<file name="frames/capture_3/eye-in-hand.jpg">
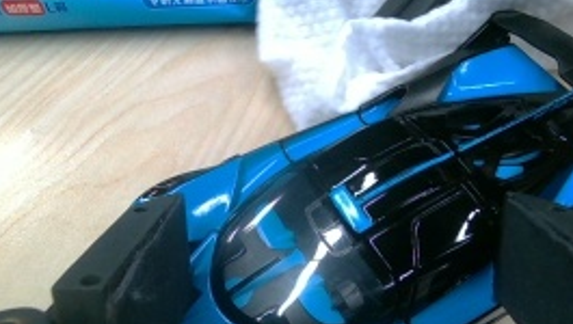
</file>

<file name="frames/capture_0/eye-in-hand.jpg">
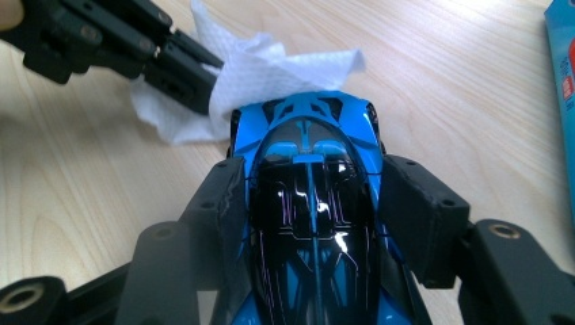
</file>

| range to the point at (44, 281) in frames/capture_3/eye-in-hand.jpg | 4.9 inches. |
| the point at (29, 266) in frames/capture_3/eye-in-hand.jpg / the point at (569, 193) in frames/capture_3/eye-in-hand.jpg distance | 5.5 inches. |
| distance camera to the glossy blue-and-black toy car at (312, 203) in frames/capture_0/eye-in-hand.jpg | 3.8 inches. |
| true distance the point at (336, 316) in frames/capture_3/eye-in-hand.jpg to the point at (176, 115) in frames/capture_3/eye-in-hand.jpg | 3.7 inches. |
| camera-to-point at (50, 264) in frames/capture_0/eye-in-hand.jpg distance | 5.0 inches. |
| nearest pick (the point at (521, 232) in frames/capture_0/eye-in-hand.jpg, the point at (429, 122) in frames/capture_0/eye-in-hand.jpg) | The point at (521, 232) in frames/capture_0/eye-in-hand.jpg. |
